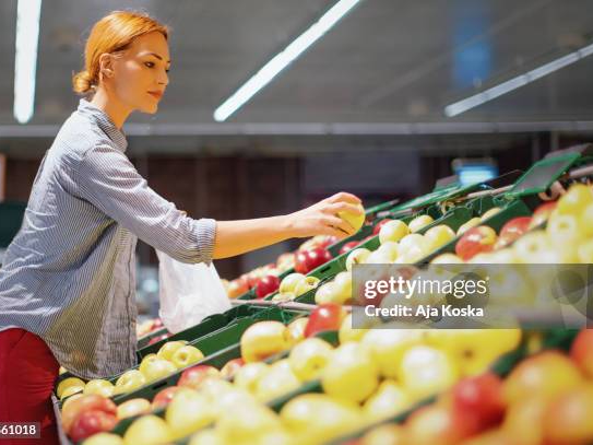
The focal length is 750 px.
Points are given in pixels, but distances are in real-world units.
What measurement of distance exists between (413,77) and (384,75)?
16.0 inches

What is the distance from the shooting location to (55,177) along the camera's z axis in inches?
69.4

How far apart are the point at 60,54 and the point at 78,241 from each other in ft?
21.5

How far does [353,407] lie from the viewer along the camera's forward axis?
1166 mm

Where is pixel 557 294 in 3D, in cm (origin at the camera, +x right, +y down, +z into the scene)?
(42, 12, 123)

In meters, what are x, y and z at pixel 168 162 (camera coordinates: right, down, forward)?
(-2.31, -1.09, 13.63)

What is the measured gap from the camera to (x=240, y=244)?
1.70 meters

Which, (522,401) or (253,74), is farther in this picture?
(253,74)

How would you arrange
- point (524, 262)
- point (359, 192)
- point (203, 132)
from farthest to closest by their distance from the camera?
point (359, 192) > point (203, 132) > point (524, 262)

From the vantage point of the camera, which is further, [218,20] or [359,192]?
[359,192]

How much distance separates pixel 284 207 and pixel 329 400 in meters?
12.9

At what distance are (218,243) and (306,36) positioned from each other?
5.26m

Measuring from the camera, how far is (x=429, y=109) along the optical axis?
1175 cm

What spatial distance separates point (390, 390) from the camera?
1135 mm

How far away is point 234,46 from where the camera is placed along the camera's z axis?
25.5 ft

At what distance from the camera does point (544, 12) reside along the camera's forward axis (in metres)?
6.97

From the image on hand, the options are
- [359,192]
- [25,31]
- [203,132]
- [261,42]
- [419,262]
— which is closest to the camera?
[419,262]

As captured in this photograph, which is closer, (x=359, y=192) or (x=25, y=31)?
(x=25, y=31)

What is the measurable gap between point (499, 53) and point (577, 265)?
7696mm

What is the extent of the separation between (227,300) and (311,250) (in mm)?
381

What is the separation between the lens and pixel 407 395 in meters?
1.12

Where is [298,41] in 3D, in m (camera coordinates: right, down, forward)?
(0.02, -1.64, 6.82)

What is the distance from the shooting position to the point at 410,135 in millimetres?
13474
